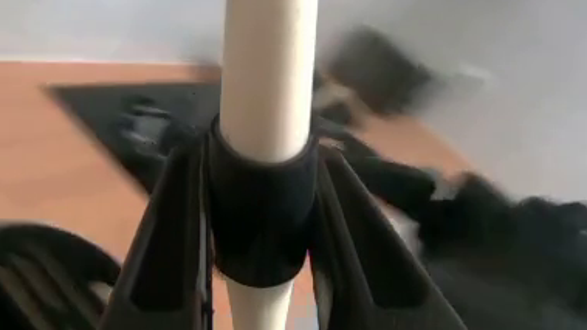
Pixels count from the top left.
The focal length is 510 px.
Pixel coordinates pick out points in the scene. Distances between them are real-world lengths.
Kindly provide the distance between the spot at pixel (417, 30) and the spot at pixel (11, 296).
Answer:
150.6 centimeters
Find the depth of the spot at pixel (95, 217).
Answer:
62.5 centimeters
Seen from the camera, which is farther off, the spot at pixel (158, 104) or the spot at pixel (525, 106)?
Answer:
the spot at pixel (525, 106)
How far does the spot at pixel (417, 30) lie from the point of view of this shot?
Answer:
157.5 centimeters
